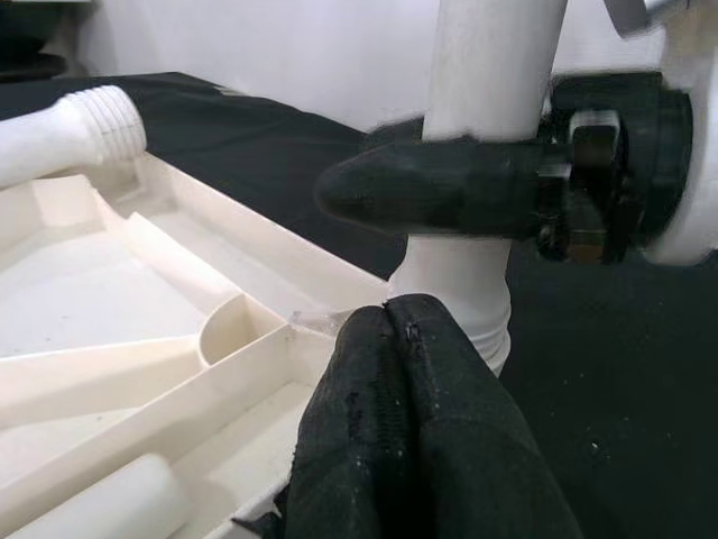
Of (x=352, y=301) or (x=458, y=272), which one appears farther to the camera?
(x=352, y=301)

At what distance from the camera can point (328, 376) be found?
74mm

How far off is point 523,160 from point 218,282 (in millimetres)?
160

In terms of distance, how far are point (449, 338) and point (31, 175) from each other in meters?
0.306

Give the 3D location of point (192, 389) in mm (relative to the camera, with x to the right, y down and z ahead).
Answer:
(-62, 43, 162)

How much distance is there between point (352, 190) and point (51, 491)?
12.4 centimetres

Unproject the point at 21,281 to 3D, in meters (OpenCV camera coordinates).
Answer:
(-0.179, 0.007, 0.235)

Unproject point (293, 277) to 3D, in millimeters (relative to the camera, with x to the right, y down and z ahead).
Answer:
(-40, 5, 251)

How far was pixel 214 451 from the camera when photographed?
0.164 meters

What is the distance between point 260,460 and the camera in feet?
0.524

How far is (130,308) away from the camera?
22.5cm

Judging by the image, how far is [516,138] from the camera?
0.409 feet

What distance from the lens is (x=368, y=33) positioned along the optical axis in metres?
0.486

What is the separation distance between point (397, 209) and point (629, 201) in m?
0.056

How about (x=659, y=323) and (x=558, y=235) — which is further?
(x=659, y=323)

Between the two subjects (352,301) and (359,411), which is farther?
(352,301)

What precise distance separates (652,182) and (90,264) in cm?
26.4

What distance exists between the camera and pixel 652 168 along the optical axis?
10.7 centimetres

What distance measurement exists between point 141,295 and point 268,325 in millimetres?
83

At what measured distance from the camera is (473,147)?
0.377ft

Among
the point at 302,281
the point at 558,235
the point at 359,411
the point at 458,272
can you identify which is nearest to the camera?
the point at 359,411

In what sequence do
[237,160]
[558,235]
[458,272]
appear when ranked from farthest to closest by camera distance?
[237,160] → [458,272] → [558,235]

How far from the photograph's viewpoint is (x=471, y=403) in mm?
61
